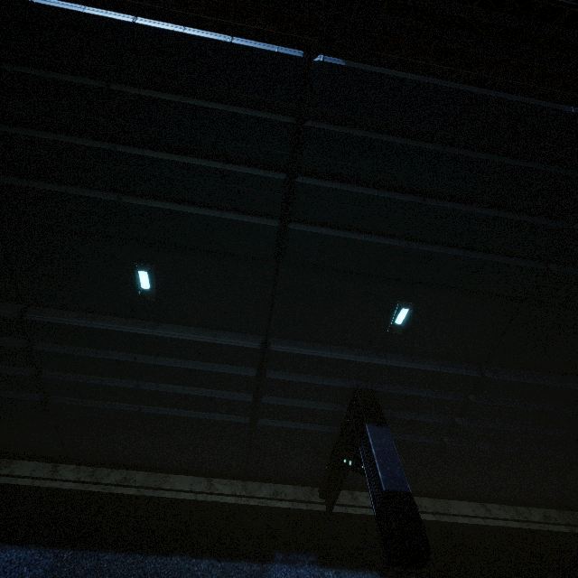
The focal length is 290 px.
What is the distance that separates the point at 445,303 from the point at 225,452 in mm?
8208

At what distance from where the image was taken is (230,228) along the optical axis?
5965 mm

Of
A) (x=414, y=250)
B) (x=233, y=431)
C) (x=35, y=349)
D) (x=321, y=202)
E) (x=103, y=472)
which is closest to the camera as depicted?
(x=321, y=202)

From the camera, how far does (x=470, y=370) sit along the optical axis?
25.7 feet

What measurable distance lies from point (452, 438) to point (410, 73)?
9708 mm

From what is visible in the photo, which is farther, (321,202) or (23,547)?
(23,547)

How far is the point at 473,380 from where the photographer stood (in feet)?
25.9

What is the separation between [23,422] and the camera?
889 cm

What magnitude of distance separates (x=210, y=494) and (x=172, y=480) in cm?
141

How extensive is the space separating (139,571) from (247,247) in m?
9.01

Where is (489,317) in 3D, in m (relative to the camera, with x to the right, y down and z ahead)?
(5.00, 0.71, 7.22)

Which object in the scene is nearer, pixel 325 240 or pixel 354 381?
pixel 325 240

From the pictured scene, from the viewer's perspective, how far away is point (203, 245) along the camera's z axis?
6.13m

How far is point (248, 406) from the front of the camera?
8.31 meters

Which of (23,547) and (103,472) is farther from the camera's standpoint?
(103,472)

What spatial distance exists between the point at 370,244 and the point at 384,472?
15.5 ft

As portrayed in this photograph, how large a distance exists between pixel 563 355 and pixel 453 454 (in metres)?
4.39

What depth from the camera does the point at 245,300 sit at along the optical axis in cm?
698

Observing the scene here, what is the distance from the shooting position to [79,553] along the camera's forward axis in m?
7.75

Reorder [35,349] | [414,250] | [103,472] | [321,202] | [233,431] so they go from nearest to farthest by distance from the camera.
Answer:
[321,202], [414,250], [35,349], [233,431], [103,472]

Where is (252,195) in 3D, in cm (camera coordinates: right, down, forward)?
(-72, -184, 568)

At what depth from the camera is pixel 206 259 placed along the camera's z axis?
6.50 m

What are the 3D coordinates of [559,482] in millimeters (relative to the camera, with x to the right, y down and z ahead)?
(9725, 6965, 10391)
